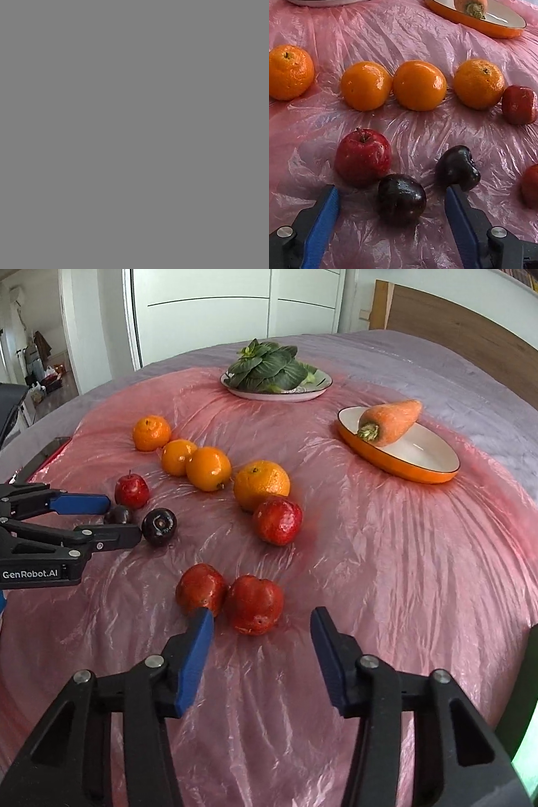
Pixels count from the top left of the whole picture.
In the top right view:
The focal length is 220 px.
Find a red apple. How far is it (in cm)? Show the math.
Position in the image: (363, 157)
Edge pixels: (353, 186), (373, 129)
Apparent span = √((373 − 353)² + (186 − 129)²) = 60 px
Physical span ≈ 3.3 cm
Depth = focal length × physical span / apparent span = 220 × 3.3 / 60 = 12.1 cm
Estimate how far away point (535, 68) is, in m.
0.206
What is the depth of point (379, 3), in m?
0.264
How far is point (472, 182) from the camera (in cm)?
11.9
